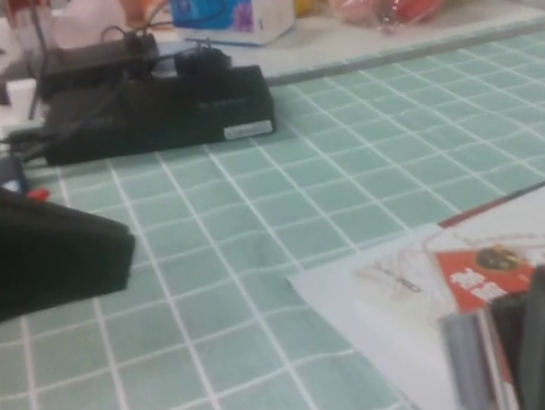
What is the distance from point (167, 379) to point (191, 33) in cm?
75.2

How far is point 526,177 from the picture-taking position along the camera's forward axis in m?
0.60

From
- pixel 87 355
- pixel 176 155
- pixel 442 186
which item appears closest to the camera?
pixel 87 355

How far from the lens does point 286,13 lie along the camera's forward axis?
109.1 centimetres

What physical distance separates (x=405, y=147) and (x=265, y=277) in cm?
23.4

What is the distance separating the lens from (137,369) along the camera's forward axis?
1.415ft

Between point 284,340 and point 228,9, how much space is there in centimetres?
70.1

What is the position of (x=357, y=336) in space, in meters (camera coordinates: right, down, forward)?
(0.046, 0.072, 0.431)

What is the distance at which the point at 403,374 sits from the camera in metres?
0.40

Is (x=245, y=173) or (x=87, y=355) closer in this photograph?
(x=87, y=355)

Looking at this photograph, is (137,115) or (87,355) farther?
(137,115)

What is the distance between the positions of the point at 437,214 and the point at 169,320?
20.7 centimetres

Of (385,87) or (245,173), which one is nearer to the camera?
(245,173)

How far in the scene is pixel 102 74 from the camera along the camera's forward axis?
0.83 metres

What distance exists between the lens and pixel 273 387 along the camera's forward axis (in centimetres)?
40.3

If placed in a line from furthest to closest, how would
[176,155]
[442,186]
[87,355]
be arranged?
[176,155] → [442,186] → [87,355]

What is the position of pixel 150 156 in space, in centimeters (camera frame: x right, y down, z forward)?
(-11.1, -4.4, 72.1)

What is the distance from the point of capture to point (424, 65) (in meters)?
0.90

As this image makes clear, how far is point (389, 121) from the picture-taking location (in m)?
0.74

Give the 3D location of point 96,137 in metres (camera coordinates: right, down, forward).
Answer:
(-0.157, -0.061, 0.717)

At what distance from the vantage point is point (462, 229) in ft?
1.73

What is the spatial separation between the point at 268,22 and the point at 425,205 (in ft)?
1.83

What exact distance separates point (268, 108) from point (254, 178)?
0.380 feet
